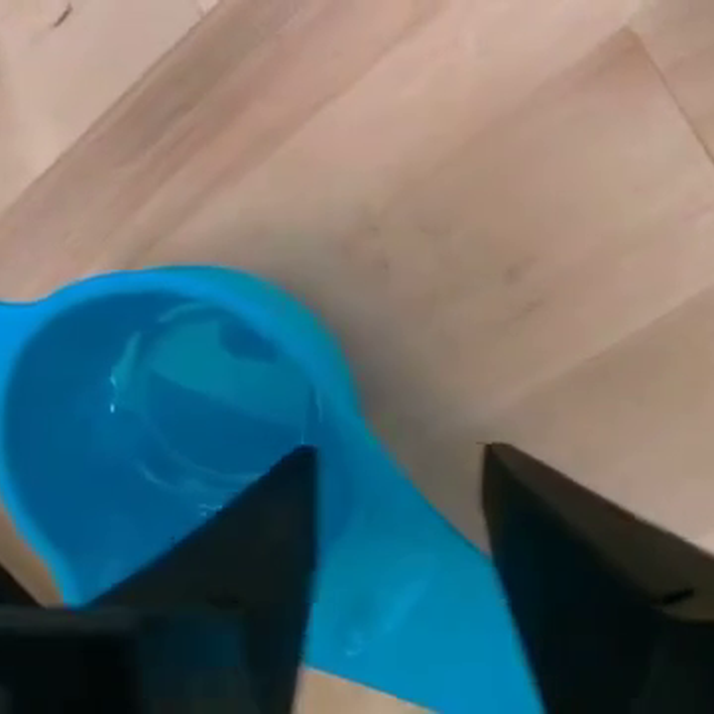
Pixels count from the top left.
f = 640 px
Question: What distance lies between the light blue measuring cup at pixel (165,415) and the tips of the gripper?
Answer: 5.2 cm.

